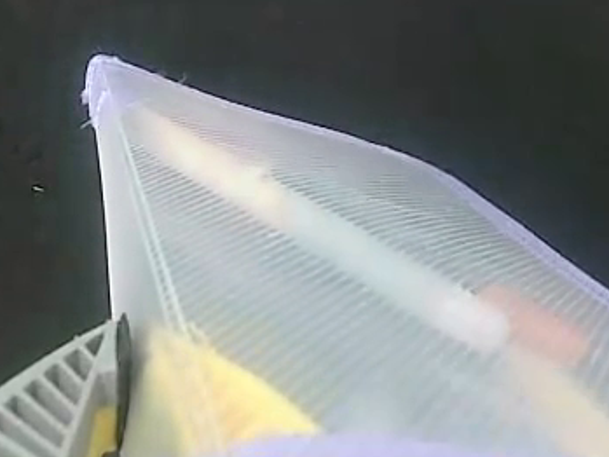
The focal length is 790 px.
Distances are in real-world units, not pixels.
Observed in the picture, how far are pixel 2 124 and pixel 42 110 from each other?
0.02 meters

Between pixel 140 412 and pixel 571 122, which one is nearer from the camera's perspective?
pixel 140 412

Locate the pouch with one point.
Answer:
(367,283)

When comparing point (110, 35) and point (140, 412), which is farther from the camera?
point (110, 35)

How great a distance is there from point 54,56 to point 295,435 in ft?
0.76

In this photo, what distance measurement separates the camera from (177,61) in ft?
1.01

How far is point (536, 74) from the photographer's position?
1.137 feet

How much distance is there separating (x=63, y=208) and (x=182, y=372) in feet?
0.63

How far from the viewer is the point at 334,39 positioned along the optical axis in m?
0.33

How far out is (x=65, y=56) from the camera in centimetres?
29.7

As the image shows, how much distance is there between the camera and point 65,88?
29.6 cm

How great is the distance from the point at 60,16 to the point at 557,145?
0.21 metres

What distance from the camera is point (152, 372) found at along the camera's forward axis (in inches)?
4.78

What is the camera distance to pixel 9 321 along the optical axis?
0.28 meters

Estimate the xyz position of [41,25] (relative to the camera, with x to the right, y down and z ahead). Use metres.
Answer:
(-0.101, -0.078, 0.295)

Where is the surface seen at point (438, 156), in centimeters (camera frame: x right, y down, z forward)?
(5.4, -3.0, 33.3)

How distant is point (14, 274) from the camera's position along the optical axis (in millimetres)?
286

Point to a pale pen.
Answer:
(463, 316)
